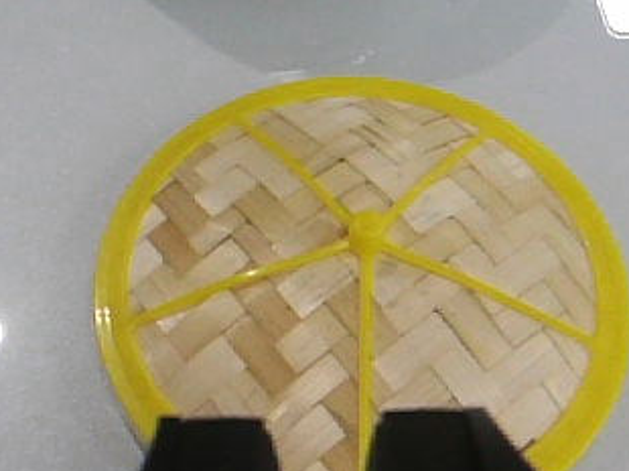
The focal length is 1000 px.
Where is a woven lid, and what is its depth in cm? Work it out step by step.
Location: (341, 250)
Opposite edges: (117, 386), (599, 216)
Size in the image = √((599 − 117)² + (386 − 216)²) = 511 px
Real size ≈ 21.5 cm
Distance = focal length × real size / size in the image = 1000 × 21.5 / 511 = 42.1 cm
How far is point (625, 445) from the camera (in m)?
0.394
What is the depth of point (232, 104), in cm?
46.5
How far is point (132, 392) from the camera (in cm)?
37.8
